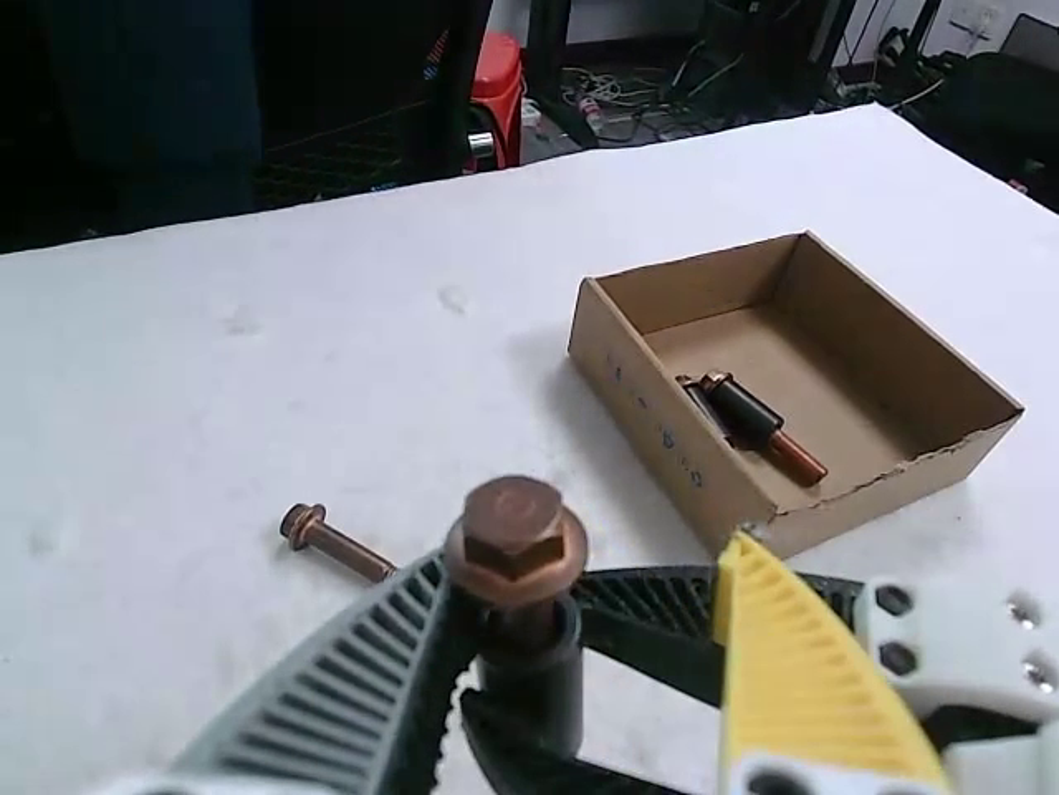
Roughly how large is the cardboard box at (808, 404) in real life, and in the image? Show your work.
Physical size ≈ 16.0 cm
Edges: (696, 257), (890, 511)
Size in pixels = √((890 - 696)² + (511 - 257)²) = 320 px
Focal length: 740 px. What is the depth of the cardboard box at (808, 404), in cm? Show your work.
Distance from the camera = focal length × physical size / size in pixels = 740 × 16.0 / 320 = 37.0 cm
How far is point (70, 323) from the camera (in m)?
0.384
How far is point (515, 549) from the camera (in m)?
0.099
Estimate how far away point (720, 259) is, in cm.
41.2
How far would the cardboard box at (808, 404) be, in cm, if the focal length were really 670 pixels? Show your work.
Distance from the camera = focal length × physical size / size in pixels = 670 × 16.0 / 320 = 33.5 cm
